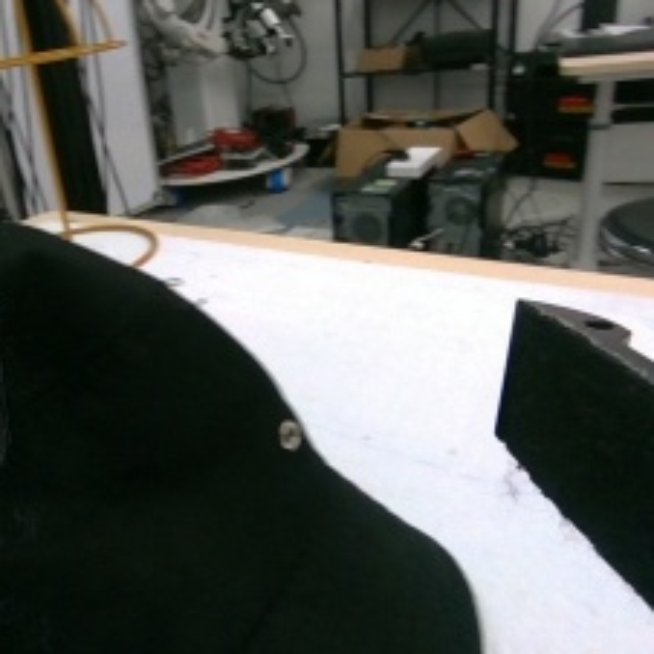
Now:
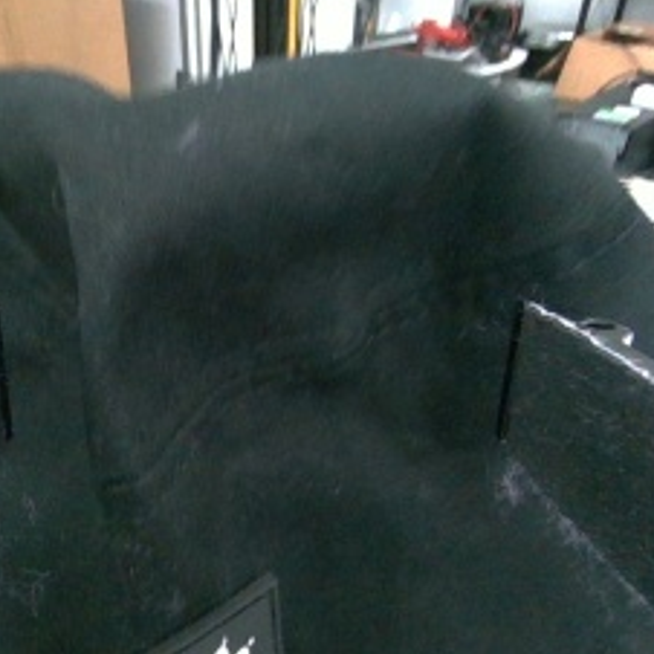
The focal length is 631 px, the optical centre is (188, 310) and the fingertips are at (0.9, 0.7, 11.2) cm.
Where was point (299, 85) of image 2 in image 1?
out of view
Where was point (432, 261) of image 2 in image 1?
[49, 367]
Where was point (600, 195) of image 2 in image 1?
[136, 298]
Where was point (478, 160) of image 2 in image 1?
[43, 293]
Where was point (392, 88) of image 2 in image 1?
out of view
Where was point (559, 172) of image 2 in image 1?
[101, 289]
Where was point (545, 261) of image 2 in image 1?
[115, 349]
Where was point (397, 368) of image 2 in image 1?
[51, 448]
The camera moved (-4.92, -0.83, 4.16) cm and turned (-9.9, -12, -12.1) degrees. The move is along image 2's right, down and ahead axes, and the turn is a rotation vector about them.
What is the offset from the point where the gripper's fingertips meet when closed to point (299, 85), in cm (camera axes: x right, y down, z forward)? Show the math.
Match in image 1: out of view, so can't triangulate
Estimated depth ~ 10.1 cm
Right of the camera = (x - centre x) * depth / focal length = (299 - 188) * 10.1 / 631 = 1.8 cm
Down from the camera = (y - centre y) * depth / focal length = (85 - 310) * 10.1 / 631 = -3.6 cm
From the fingertips = (right, down, depth) - fingertips = (1.8, -3.6, 10.1) - (0.9, 0.7, 11.2) = (0.9, -4.3, -1.1) cm
Between the fingers? no
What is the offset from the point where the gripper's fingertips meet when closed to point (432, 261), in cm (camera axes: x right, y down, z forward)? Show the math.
Match in image 1: (49, 367)
Lens distortion: small
Without the rotation = (49, 367) rotated by (9.9, 12, 12.1) degrees = (185, 242)
Disparity in x = 185 - 432 = -247 px
Pixels from centre = 185 - 188 = -3 px
Depth = (focal length * move right - pixels from centre * move ahead) / disparity = (631 * (-4.92) - (-3) * 4.16) / (-247) = (-3104.52 - (-12.48)) / (-247) = -3092.04 / (-247) = 12.5 cm
Right of the camera = (x - centre x) * depth / focal length = (432 - 188) * 12.5 / 631 = 4.8 cm
Down from the camera = (y - centre y) * depth / focal length = (261 - 310) * 12.5 / 631 = -1.0 cm
From the fingertips = (right, down, depth) - fingertips = (4.8, -1.0, 12.5) - (0.9, 0.7, 11.2) = (3.9, -1.7, 1.3) cm
Between the fingers? no
